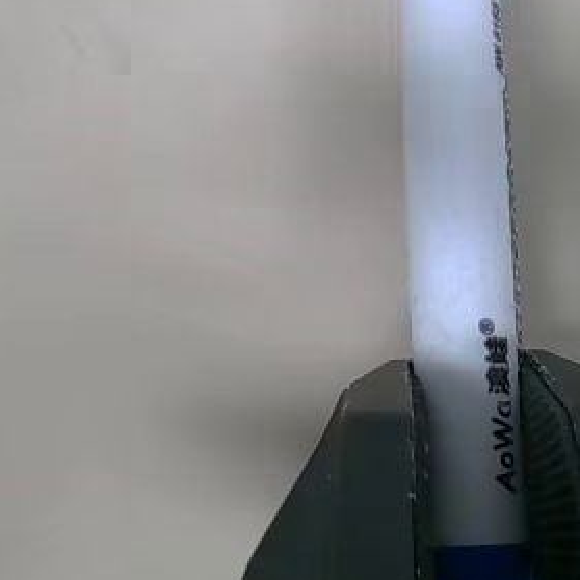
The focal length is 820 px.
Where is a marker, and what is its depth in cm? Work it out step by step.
Pixel: (454, 88)
Opposite edges: (413, 312), (517, 307)
Apparent span = √((517 − 413)² + (312 − 307)²) = 104 px
Real span ≈ 1.2 cm
Depth = focal length × real span ÷ apparent span = 820 × 1.2 ÷ 104 = 9.5 cm
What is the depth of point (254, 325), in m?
0.125
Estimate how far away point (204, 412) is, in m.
0.121
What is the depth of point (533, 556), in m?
0.085
